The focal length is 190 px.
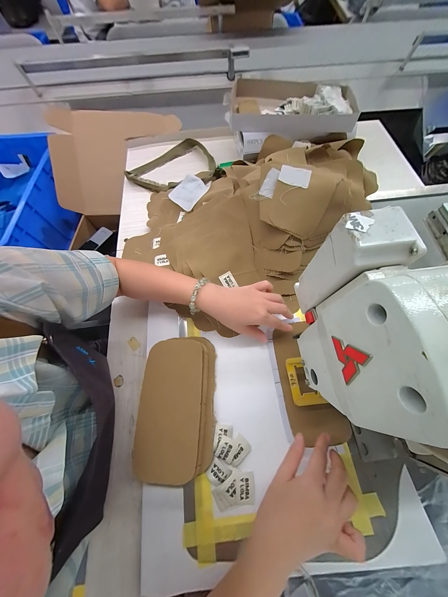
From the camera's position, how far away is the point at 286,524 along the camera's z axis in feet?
0.702

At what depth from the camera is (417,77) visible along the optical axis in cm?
85.6

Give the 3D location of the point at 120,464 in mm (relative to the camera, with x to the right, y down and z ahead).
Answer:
(-166, 269, 310)

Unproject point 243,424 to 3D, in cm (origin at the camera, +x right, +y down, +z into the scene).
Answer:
(3.1, 20.2, 30.8)

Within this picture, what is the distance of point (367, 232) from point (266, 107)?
0.651 metres

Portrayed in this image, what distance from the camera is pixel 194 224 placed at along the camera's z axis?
1.441 ft

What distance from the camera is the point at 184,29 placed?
3.439 feet

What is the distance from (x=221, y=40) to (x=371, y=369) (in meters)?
1.551

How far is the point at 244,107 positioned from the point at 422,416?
76.2cm

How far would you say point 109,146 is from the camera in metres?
0.694

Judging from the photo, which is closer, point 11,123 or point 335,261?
point 335,261

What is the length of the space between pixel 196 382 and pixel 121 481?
0.639ft

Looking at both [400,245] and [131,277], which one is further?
[131,277]

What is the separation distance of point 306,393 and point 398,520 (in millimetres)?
202

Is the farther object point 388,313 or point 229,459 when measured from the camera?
point 229,459

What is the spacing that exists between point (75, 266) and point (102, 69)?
1020 mm

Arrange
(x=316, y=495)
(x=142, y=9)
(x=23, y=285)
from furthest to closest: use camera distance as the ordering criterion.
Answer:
(x=142, y=9), (x=316, y=495), (x=23, y=285)

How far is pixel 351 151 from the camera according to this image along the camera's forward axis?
0.532 metres

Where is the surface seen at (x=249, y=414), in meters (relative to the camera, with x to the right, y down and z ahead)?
(0.042, 0.189, 0.314)

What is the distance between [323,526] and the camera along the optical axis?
207 millimetres

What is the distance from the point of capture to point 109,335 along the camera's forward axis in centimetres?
39.0

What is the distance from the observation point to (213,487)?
0.279 meters

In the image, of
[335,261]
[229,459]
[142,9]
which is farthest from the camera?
[142,9]
